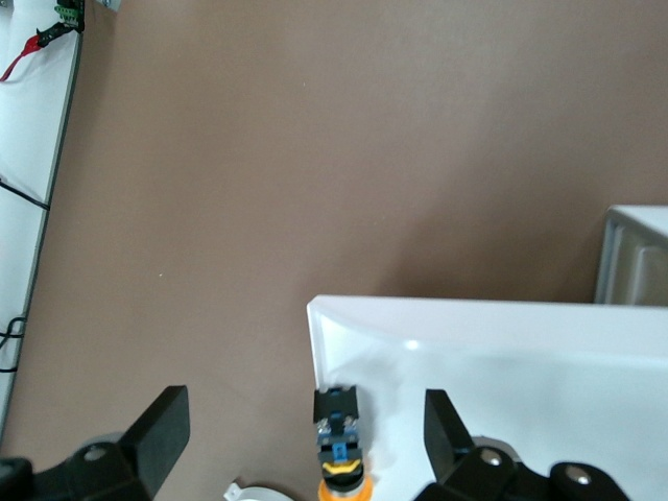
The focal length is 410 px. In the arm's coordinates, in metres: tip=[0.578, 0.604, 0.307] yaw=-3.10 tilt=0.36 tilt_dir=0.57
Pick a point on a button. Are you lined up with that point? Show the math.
Button: pixel (340, 449)
Going straight down, the gripper lands at: (365, 304)
Error right in the picture ~ -0.010 m
Error up in the picture ~ -0.095 m
Picture right, in the arm's axes = (cos(yaw), sin(yaw)) = (cos(-3.10), sin(-3.10)) = (-0.999, -0.042)
Picture up, in the arm's axes = (-sin(yaw), cos(yaw)) = (0.042, -0.999)
Move = error right * picture right + error up * picture up = -0.010 * (-0.999, -0.042) + (-0.095) * (0.042, -0.999) = (0.006, 0.095) m
Target = tip + move = (0.578, 0.604) + (0.006, 0.095) = (0.584, 0.699) m
Distance to move = sqrt(0.006**2 + 0.095**2) = 0.095 m
Lined up (within 0.02 m)? 0.095 >= 0.02, so no
